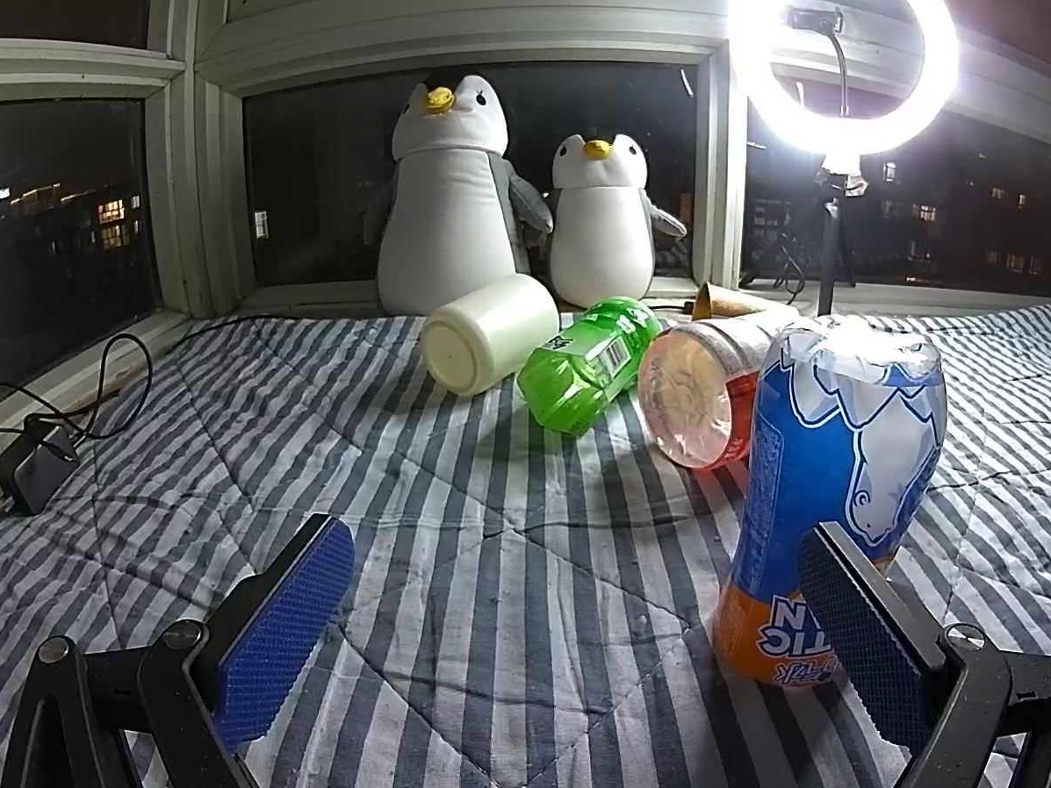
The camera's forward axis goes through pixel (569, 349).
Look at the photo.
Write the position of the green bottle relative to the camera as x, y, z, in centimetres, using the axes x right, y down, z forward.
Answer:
(-0.3, 1.1, 33.6)
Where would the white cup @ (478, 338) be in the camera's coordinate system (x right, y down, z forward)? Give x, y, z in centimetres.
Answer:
(-6.9, -1.6, 38.2)
